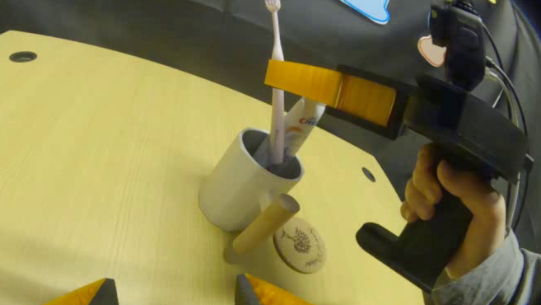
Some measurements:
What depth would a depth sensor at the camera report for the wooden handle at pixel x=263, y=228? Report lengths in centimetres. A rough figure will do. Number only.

22

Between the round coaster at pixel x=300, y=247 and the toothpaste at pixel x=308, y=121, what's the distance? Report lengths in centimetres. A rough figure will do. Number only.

20

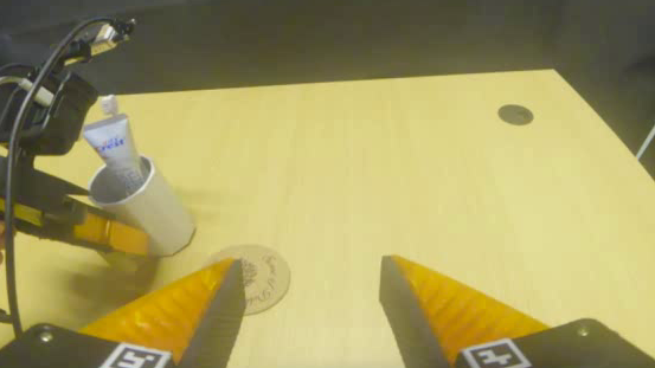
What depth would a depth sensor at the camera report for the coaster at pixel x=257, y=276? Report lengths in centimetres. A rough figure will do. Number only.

32

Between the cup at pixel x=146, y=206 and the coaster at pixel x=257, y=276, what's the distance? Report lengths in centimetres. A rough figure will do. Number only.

12

